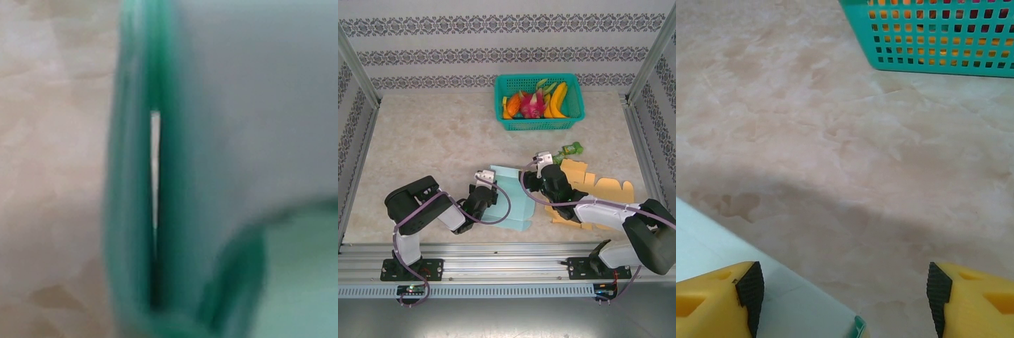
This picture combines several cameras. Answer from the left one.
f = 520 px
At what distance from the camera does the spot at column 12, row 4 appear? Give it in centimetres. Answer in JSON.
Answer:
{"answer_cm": 25.9}
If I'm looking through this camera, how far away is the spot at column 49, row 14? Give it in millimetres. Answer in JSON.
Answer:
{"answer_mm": 252}
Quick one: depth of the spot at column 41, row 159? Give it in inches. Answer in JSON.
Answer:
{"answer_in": 7.0}
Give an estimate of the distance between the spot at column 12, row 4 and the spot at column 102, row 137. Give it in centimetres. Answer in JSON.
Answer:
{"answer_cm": 11.4}
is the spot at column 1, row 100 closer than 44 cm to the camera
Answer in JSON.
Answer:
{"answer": true}
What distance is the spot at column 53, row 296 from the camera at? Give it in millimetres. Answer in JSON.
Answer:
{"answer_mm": 138}
